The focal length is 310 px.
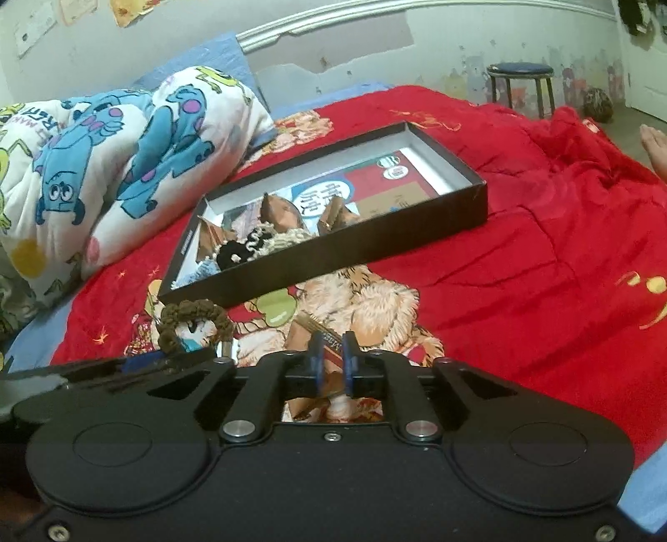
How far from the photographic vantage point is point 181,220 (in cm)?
50.1

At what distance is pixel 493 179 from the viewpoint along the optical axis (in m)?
0.294

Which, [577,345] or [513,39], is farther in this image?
[513,39]

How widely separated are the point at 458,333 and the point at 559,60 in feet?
6.956

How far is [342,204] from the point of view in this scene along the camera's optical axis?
0.844 ft

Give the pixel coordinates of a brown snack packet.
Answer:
(303, 333)

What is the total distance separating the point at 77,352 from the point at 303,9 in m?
1.341

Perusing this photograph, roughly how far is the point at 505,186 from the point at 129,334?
1.469ft

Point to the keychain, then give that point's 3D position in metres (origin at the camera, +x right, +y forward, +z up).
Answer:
(192, 323), at (-0.103, 0.210, -0.044)

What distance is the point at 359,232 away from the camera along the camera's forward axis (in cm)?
24.9

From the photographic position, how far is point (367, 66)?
114.0 centimetres

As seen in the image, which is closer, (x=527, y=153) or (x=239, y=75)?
(x=527, y=153)

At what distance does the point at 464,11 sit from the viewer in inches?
40.36

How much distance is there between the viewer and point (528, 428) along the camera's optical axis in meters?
0.049

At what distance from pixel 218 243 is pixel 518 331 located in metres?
0.296

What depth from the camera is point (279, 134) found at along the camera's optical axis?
0.711 m

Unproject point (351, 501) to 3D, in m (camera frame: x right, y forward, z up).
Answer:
(0.003, 0.038, -0.037)

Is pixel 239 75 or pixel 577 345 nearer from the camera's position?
pixel 577 345

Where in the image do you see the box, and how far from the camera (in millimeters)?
(333,258), 260 millimeters

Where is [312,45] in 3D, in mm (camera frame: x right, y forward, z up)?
(-85, 1047, 896)
